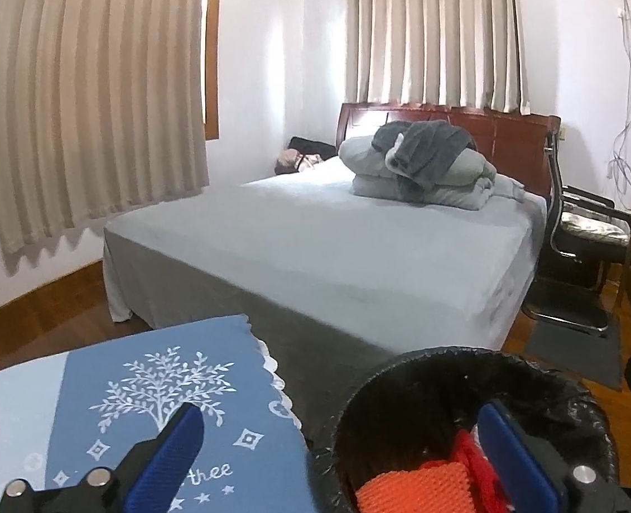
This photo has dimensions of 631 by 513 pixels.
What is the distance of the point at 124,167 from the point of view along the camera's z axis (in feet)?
6.015

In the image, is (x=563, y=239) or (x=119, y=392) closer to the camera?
(x=119, y=392)

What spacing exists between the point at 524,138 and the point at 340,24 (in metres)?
1.785

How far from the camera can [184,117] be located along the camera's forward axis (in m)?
2.062

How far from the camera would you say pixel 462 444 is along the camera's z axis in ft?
1.172

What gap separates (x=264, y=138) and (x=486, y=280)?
8.018ft

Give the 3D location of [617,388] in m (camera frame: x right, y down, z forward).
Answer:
(1.139, 0.449, 0.839)

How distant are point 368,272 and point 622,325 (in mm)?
1558

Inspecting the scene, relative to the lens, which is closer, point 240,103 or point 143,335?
point 143,335

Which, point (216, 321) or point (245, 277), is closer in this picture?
point (216, 321)

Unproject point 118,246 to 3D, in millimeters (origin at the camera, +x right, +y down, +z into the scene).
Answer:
(-896, -74, 1377)

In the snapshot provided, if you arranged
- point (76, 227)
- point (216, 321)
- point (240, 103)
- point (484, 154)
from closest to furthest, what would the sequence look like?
1. point (216, 321)
2. point (76, 227)
3. point (484, 154)
4. point (240, 103)

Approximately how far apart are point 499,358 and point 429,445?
0.494 ft

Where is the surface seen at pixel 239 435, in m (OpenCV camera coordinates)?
(-0.083, 0.185, 0.319)

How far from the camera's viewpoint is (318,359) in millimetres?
690

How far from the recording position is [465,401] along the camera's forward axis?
39.9 cm

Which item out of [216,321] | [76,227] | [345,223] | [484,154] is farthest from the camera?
[484,154]

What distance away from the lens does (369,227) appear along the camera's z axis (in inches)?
44.85

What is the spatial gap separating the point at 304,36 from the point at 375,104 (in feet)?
3.511

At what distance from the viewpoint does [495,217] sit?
128.0 cm

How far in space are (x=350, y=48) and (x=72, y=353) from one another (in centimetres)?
275.2

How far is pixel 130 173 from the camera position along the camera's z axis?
1.880m

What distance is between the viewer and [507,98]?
1808mm
